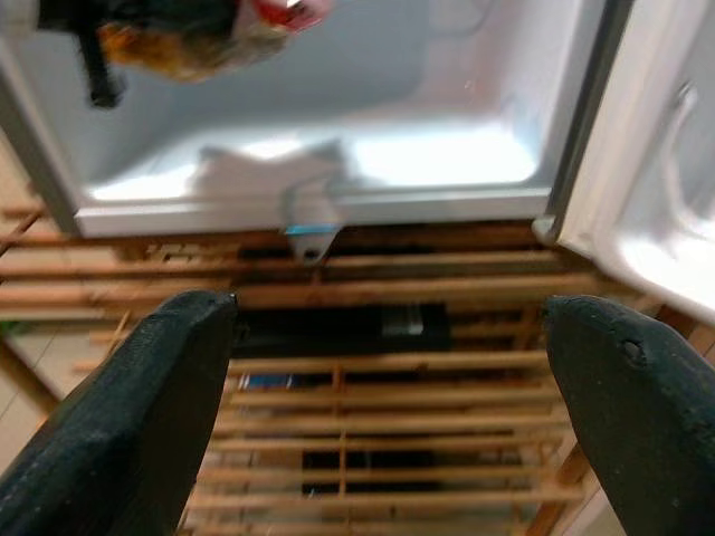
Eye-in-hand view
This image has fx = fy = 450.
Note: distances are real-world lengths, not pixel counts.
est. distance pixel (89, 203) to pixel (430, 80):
0.34 metres
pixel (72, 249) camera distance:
0.36 metres
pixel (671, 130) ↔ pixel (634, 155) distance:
0.02 metres
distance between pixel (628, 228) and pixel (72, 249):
0.39 metres
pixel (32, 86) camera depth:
0.30 metres
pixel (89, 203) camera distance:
0.35 metres
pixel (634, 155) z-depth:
0.22 metres
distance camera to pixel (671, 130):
0.20 metres
